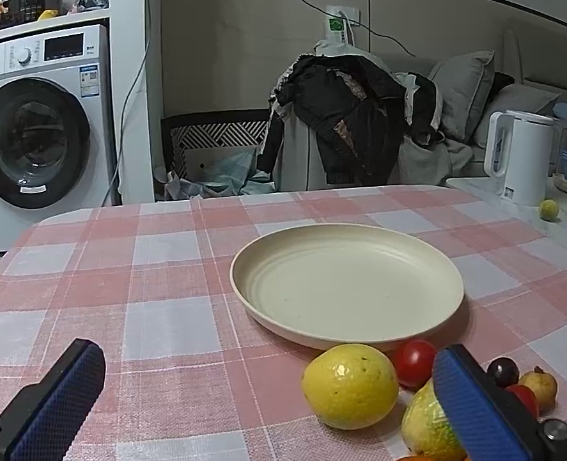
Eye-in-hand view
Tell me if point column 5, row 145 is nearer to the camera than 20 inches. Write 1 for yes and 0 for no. 0
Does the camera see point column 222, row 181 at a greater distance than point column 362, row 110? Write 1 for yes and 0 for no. 1
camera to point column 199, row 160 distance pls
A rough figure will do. Approximately 72 inches
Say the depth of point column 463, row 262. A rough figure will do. Approximately 15 inches
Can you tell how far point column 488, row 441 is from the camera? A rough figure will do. Approximately 3 inches
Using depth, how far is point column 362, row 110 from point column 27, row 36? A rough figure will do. Approximately 45 inches
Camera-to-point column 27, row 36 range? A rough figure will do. Approximately 40 inches
